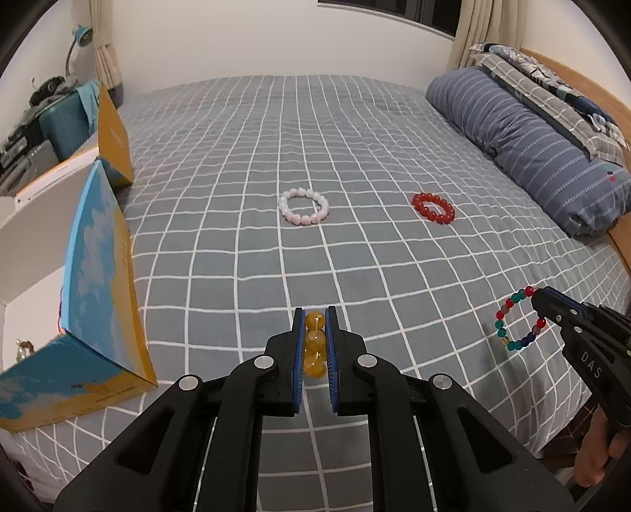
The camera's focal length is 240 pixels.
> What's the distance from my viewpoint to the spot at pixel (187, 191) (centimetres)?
33.1cm.
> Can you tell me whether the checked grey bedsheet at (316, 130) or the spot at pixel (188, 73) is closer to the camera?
The checked grey bedsheet at (316, 130).
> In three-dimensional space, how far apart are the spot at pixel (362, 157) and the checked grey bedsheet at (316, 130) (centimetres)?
16.9cm.
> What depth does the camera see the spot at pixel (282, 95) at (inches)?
28.6in.
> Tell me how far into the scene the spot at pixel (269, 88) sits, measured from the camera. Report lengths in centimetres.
75.8cm.
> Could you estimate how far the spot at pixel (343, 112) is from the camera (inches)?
26.1in.
